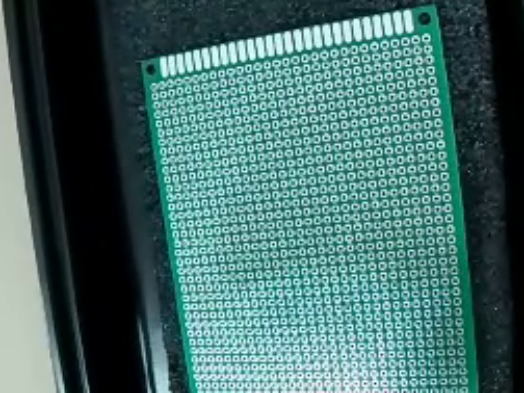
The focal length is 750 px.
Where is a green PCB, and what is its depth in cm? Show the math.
Position in the image: (304, 142)
Endpoints: (175, 282), (465, 239)
Apparent size = √((465 − 175)² + (282 − 239)²) = 293 px
Physical size ≈ 7.9 cm
Distance from the camera = focal length × physical size ÷ apparent size = 750 × 7.9 ÷ 293 = 20.2 cm
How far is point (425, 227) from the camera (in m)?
0.178
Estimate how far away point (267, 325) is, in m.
0.198
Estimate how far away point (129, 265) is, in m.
0.212
